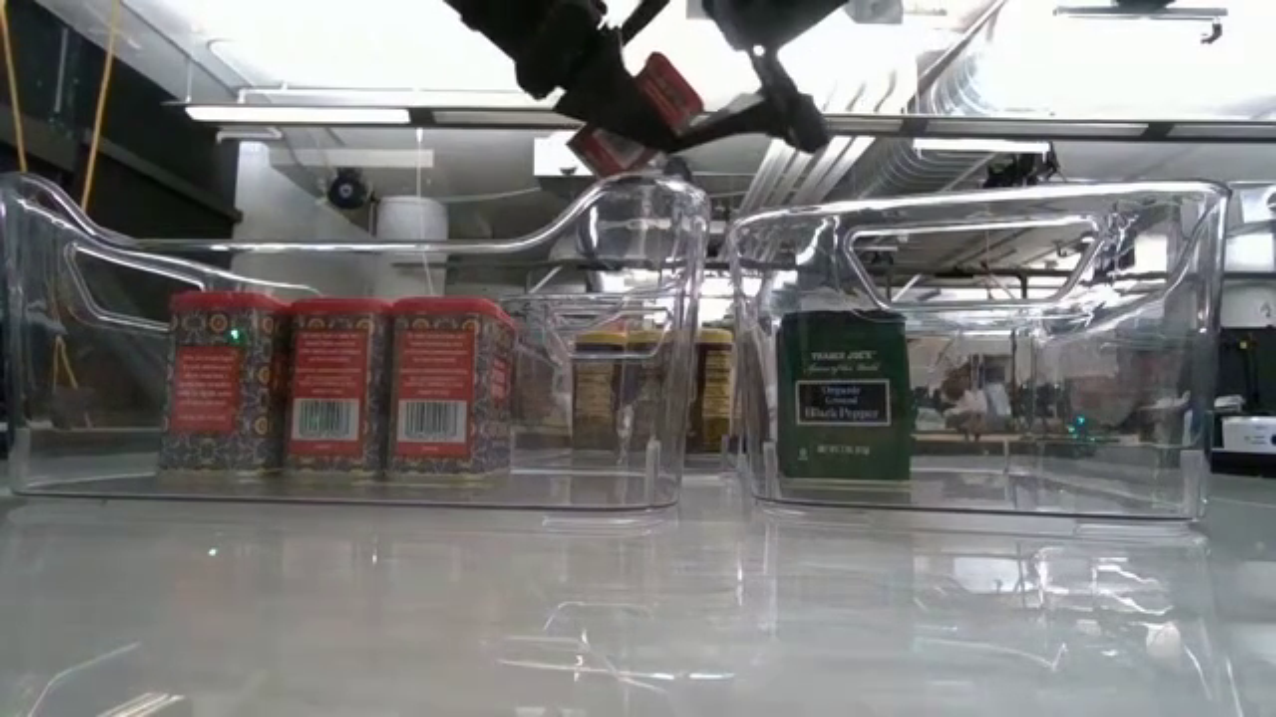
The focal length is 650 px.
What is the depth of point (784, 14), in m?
0.39
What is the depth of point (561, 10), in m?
0.33
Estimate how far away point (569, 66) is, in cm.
34.0
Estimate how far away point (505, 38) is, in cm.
39.9
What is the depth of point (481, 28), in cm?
40.3
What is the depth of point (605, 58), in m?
0.38
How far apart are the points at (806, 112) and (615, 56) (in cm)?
12.8
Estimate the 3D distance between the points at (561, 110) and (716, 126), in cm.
10.8
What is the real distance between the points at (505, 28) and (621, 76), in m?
0.08
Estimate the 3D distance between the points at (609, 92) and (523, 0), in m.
0.07
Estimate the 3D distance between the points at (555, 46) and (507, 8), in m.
0.08
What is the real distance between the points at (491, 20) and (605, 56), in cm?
7.8
